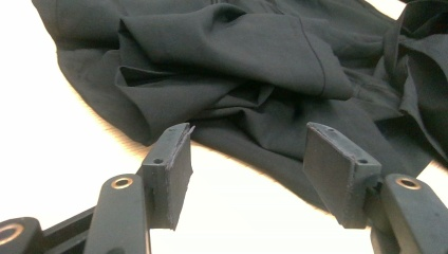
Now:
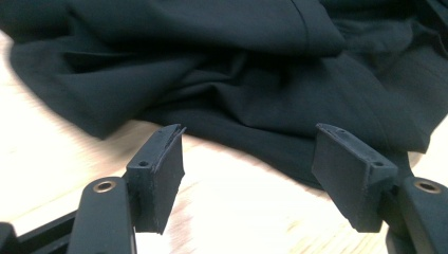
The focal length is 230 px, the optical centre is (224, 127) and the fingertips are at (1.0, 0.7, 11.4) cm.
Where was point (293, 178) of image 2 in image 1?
[302, 198]
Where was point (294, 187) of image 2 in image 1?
[303, 206]
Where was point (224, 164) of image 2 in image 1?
[243, 178]
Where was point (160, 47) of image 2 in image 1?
[200, 71]
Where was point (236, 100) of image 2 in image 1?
[258, 125]
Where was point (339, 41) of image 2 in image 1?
[349, 88]
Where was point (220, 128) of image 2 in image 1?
[244, 148]
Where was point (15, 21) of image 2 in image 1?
[68, 29]
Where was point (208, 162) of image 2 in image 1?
[232, 176]
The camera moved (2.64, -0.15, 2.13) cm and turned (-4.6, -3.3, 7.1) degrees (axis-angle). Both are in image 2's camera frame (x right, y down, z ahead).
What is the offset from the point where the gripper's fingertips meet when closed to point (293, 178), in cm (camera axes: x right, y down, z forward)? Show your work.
In image 1: (302, 198)
Lens distortion: small
Corrected for the turn = (302, 198) rotated by (4.6, 3.3, -7.1) degrees = (322, 169)
Shift in x = 322 - 293 = 29 px
Pixels from centre = 322 - 224 = 98 px
Depth = (focal length * move right - pixels from centre * move ahead) / shift = (230 * 2.64 - 98 * 2.13) / 29 = (607.2 - 208.74) / 29 = 398.46 / 29 = 13.7 cm
Right of the camera = (x - centre x) * depth / focal length = (293 - 224) * 13.7 / 230 = 4.1 cm
Down from the camera = (y - centre y) * depth / focal length = (178 - 127) * 13.7 / 230 = 3.0 cm
Offset = (right, down, depth) - fingertips = (4.1, 3.0, 13.7) - (1.0, 0.7, 11.4) = (3.1, 2.3, 2.3) cm
Between the fingers? no
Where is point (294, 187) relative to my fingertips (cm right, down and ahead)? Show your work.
In image 1: (303, 206)
Lens distortion: small
Corrected for the turn = (303, 206) rotated by (4.6, 3.3, -7.1) degrees = (324, 176)
Shift in x = 324 - 294 = 30 px
Pixels from centre = 324 - 224 = 100 px
Depth = (focal length * move right - pixels from centre * move ahead) / shift = (230 * 2.64 - 100 * 2.13) / 30 = (607.2 - 213) / 30 = 394.2 / 30 = 13.1 cm
Right of the camera = (x - centre x) * depth / focal length = (294 - 224) * 13.1 / 230 = 4.0 cm
Down from the camera = (y - centre y) * depth / focal length = (187 - 127) * 13.1 / 230 = 3.4 cm
Offset = (right, down, depth) - fingertips = (4.0, 3.4, 13.1) - (1.0, 0.7, 11.4) = (3.0, 2.7, 1.7) cm
Between the fingers? no
